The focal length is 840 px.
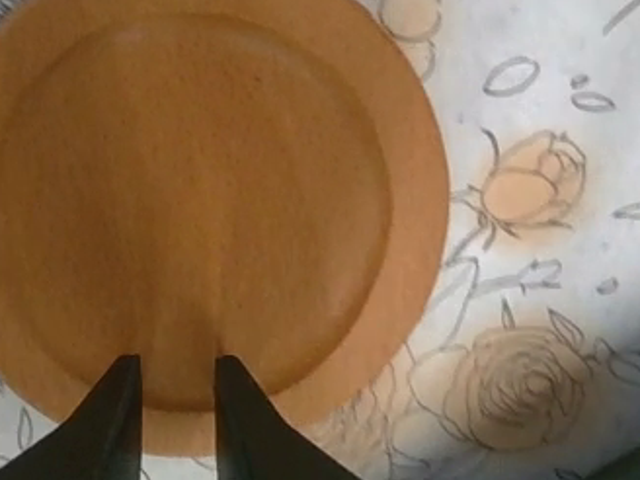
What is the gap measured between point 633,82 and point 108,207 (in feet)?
0.310

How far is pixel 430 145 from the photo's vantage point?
15.1 cm

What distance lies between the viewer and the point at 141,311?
0.151 meters

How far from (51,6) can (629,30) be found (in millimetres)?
98

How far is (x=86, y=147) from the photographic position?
0.144 metres

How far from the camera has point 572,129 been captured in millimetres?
156

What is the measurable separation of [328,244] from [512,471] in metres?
0.061

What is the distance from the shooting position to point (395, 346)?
0.518 feet

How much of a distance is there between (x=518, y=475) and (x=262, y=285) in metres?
0.065

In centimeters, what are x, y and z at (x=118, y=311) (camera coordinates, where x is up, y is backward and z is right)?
(-1.3, -15.0, -3.7)

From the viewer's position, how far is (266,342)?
0.155 m

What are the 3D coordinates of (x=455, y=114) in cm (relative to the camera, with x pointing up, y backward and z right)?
(2.2, -15.2, 2.3)

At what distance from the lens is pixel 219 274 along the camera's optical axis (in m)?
0.152

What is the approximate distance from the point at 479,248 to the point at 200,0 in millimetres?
67

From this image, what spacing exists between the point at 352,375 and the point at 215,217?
1.54 inches

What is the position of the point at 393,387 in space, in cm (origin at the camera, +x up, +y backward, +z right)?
(-2.8, -16.3, 1.3)

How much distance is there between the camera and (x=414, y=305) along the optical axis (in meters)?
0.157

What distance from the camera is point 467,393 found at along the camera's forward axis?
166mm
